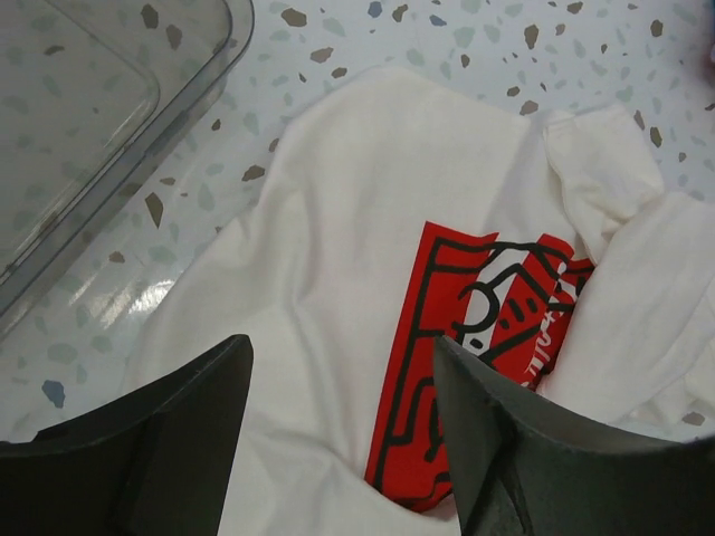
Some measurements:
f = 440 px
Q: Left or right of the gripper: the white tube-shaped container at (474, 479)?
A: Not in frame
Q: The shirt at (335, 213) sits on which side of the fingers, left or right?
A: Left
